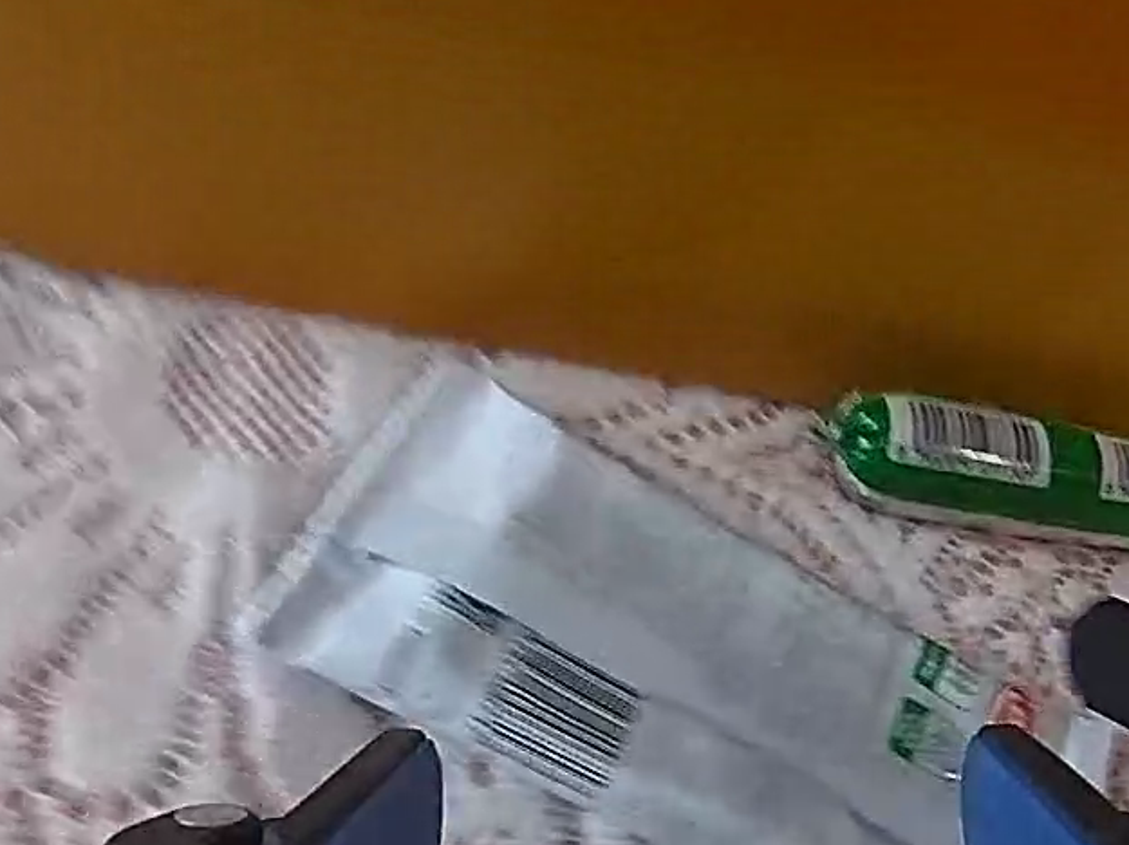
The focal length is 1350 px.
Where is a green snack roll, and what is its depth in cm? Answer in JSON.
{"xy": [961, 463], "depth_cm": 23.4}
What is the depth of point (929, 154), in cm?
20.2
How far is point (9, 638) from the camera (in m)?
0.171
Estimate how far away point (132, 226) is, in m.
0.202
